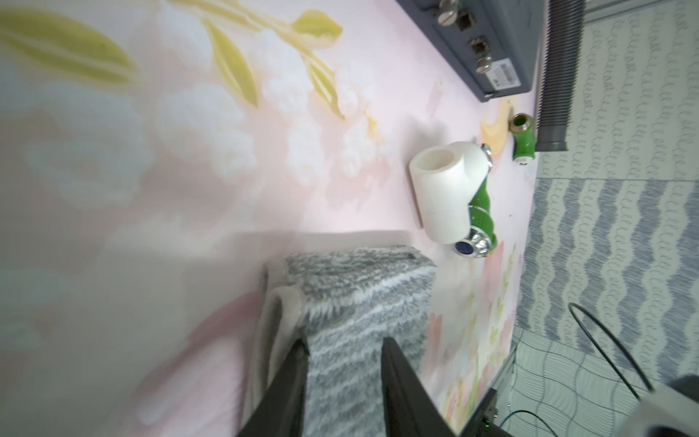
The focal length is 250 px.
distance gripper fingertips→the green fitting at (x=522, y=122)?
38.6 cm
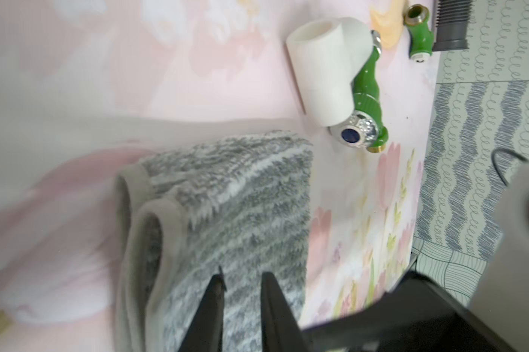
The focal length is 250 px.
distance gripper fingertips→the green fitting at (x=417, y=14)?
39.0 cm
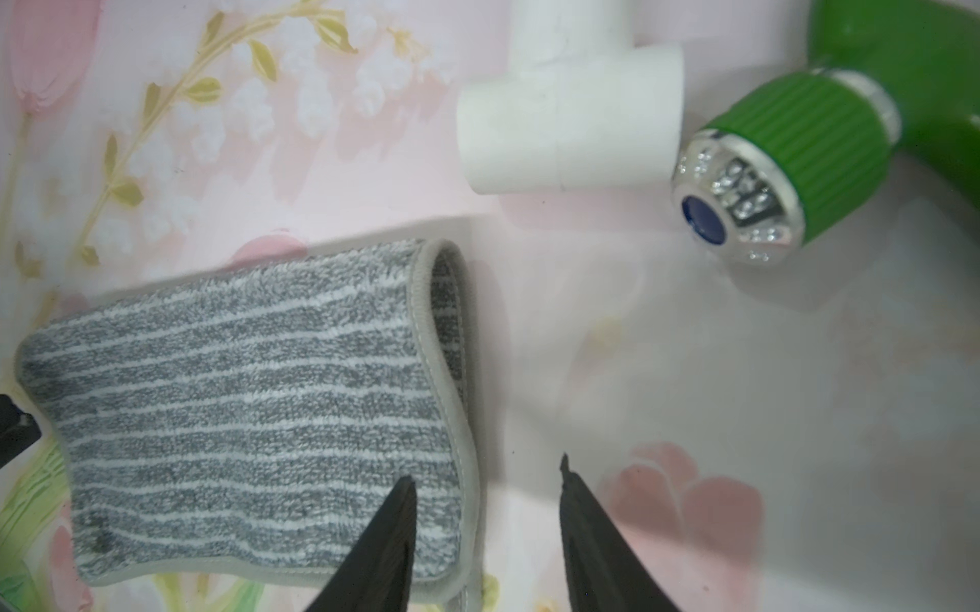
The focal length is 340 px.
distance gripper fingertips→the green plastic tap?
10.3 cm
